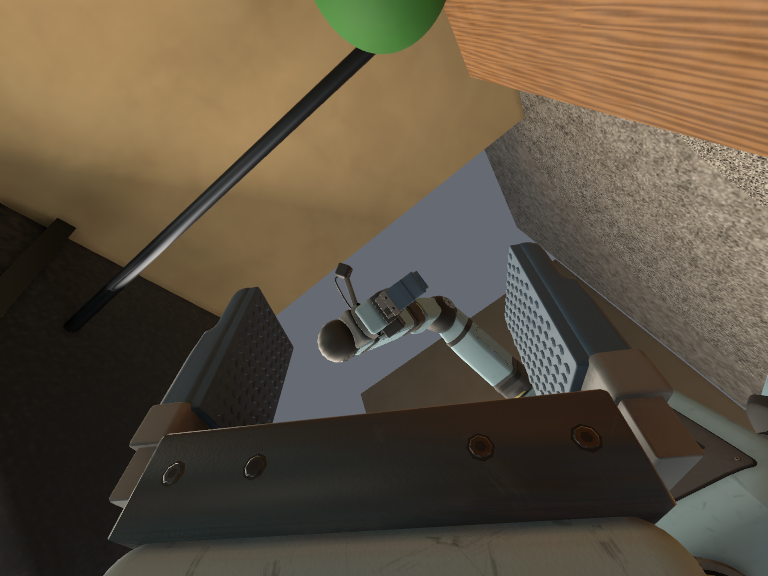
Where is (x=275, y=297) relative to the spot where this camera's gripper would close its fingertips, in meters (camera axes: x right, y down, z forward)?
(-0.954, 0.077, 2.675)

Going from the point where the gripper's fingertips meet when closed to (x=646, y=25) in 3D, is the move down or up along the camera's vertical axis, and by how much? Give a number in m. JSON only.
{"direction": "up", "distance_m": 0.345}

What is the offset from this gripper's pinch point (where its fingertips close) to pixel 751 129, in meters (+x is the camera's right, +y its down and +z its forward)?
(0.443, -0.198, 0.255)

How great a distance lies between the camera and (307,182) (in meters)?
2.270

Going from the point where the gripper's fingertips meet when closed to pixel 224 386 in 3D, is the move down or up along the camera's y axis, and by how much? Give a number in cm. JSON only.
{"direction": "down", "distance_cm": 2.4}

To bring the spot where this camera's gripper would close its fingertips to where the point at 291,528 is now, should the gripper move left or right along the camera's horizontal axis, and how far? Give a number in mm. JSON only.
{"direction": "left", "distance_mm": 17}

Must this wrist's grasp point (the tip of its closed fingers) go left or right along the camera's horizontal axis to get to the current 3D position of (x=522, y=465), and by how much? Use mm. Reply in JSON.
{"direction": "right", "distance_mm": 22}

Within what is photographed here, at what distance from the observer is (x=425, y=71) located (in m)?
2.058

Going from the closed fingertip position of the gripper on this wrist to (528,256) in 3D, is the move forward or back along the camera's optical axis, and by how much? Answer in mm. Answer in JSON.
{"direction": "back", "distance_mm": 26}

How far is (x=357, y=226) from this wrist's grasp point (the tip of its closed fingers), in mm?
2542

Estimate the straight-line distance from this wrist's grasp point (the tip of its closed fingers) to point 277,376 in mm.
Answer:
53

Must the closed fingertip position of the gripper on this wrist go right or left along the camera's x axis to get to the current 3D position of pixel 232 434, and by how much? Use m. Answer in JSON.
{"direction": "left", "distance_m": 0.034}

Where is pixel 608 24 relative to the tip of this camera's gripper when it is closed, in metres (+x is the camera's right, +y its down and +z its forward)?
(0.319, -0.382, 0.325)

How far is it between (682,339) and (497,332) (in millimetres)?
1702

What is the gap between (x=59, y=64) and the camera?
1.558m

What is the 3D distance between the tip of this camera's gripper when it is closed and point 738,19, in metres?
0.503

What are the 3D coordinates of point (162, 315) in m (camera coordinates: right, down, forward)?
(-1.572, 0.195, 2.269)

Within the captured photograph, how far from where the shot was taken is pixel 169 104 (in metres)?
1.776

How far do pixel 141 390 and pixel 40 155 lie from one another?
1.400 metres

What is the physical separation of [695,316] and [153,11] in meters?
3.704
